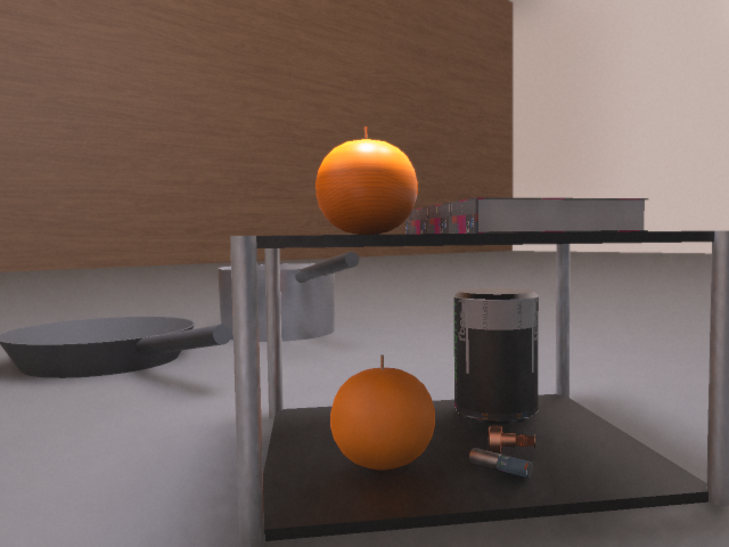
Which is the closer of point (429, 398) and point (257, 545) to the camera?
point (257, 545)

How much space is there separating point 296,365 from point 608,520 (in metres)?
0.50

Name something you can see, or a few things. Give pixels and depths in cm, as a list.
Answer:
- book (529, 215): 36.4 cm
- pan (105, 353): 72.6 cm
- can (496, 354): 48.3 cm

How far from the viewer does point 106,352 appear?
0.72 m

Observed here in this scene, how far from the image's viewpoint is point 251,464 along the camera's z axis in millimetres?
316

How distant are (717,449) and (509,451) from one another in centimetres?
13.7

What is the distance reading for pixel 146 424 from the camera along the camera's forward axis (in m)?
0.54

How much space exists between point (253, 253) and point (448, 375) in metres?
0.43

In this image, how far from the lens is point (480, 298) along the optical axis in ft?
1.59

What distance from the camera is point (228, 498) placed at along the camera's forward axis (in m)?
0.38

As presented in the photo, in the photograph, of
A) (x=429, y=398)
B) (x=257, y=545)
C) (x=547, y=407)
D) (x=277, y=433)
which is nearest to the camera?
(x=257, y=545)

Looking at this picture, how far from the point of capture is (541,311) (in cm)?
124.3

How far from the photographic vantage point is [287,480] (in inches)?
15.38

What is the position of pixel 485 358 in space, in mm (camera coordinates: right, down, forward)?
(102, 71, 486)

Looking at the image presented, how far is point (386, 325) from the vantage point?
1097mm

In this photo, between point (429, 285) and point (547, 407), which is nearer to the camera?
point (547, 407)

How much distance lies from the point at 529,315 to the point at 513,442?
0.377 ft

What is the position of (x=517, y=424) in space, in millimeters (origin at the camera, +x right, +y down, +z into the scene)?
(129, 127, 487)
